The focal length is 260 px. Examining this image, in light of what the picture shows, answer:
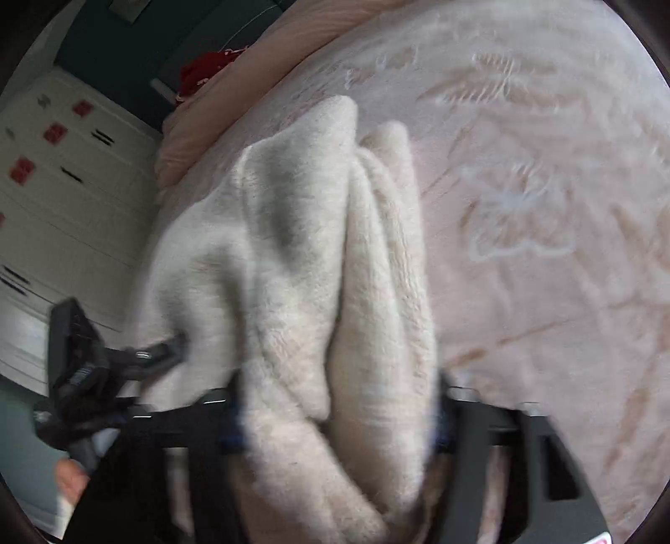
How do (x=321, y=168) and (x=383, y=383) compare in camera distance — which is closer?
(x=383, y=383)

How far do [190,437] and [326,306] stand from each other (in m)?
0.066

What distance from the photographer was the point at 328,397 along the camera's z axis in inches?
3.55

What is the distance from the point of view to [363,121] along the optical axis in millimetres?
221

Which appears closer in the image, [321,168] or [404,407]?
[404,407]

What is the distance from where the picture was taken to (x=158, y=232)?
670 millimetres

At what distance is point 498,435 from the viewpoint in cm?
5.9

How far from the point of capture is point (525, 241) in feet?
0.322

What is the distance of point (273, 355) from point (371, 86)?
0.318 m

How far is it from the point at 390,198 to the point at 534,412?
117 mm

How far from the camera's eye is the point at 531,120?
112mm

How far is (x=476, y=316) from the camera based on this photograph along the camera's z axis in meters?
0.102

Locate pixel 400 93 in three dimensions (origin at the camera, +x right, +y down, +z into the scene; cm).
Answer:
(6.5, -19.1, 20.8)

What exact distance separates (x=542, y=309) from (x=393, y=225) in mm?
78

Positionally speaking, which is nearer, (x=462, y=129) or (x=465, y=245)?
(x=465, y=245)

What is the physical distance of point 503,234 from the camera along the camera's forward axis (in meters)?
0.107

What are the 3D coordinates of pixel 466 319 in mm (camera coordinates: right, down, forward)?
(58, 17, 105)

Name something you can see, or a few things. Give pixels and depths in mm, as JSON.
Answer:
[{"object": "pink floral bedspread", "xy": [544, 209], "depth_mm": 95}, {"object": "fleecy cream garment", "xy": [293, 250], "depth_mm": 104}]
